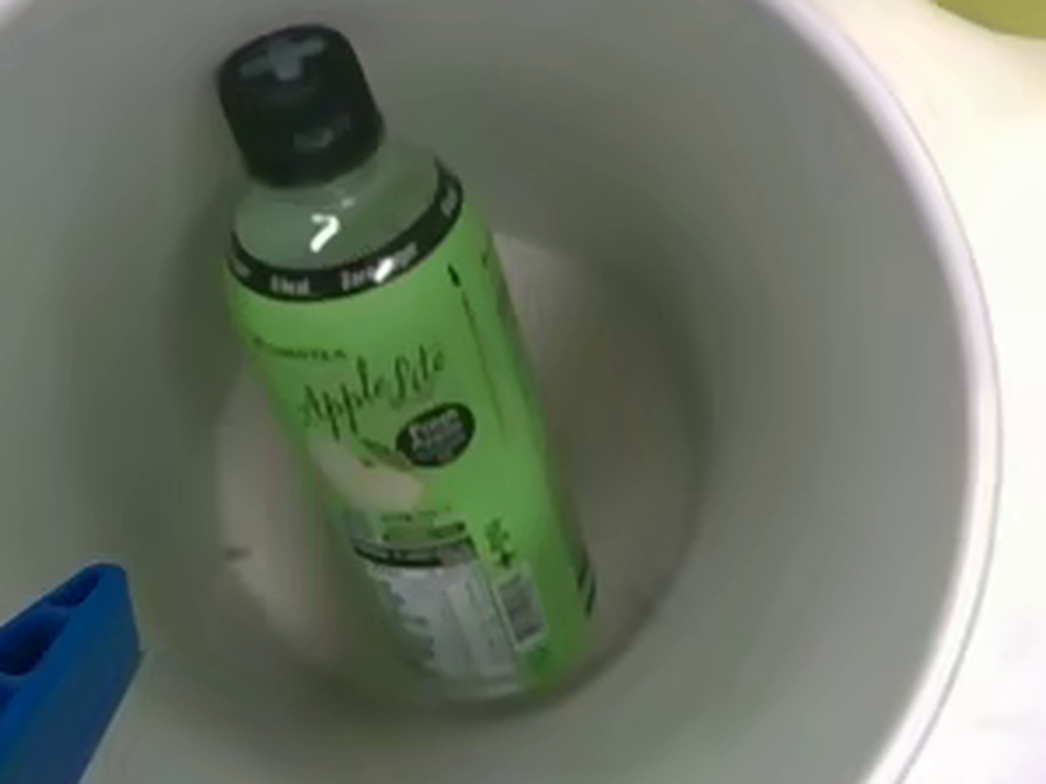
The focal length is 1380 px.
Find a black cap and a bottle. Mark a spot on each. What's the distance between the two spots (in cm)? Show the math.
Black cap: at (299, 106), depth ≈ 29.0 cm
Bottle: at (369, 299), depth ≈ 30.2 cm
Difference across the image ≈ 4.3 cm
Depth difference = 30.2 - 29.0 = 1.2 cm
Distance = sqrt(difference across the image^2 + depth difference^2) = sqrt(4.3^2 + 1.2^2) = 4.5 cm
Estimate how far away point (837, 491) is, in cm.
31.2
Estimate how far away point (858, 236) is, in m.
0.281
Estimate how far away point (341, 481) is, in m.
0.334
